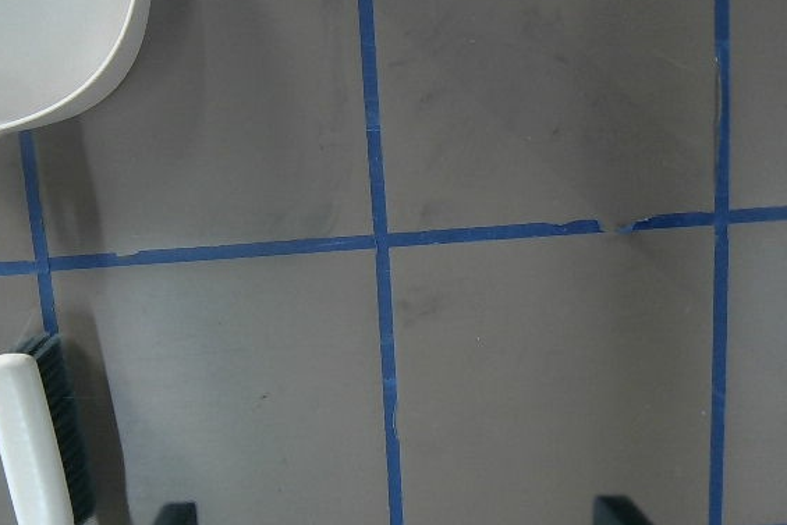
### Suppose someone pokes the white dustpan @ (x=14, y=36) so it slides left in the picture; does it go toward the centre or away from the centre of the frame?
away from the centre

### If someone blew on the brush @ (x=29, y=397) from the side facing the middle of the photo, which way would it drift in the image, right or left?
left

